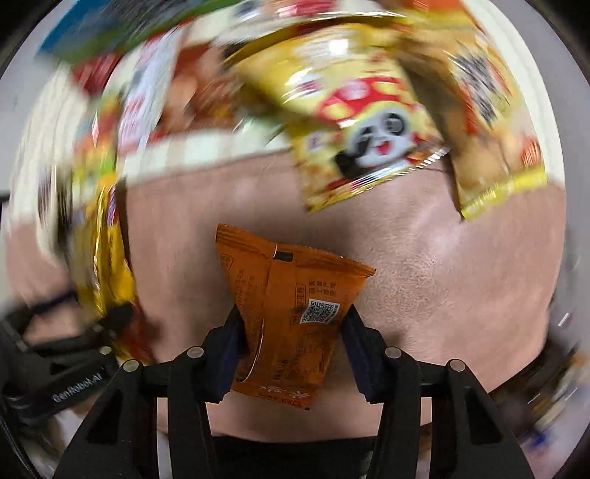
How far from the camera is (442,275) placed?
0.115 m

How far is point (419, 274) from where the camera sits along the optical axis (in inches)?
4.63

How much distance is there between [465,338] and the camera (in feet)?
0.380

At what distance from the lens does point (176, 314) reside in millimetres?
145

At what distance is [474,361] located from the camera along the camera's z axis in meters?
0.116

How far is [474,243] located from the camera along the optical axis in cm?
11.0

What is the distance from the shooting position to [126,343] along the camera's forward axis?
12.1cm

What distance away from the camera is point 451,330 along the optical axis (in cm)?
11.6

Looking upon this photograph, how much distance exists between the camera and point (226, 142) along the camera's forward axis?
125 mm
